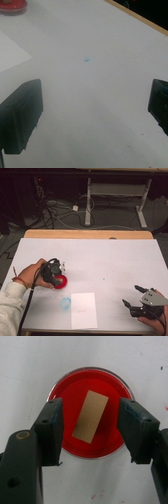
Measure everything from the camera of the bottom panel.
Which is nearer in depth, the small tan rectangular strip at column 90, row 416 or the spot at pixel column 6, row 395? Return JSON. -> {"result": "small tan rectangular strip at column 90, row 416"}
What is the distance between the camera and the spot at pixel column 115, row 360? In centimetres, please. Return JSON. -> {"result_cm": 13.4}
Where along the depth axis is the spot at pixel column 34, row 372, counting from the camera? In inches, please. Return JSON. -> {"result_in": 5.8}
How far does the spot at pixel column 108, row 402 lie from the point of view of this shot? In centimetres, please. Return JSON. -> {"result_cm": 12.8}
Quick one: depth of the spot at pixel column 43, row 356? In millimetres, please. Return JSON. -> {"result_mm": 145}
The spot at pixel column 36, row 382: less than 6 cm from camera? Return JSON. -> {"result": false}
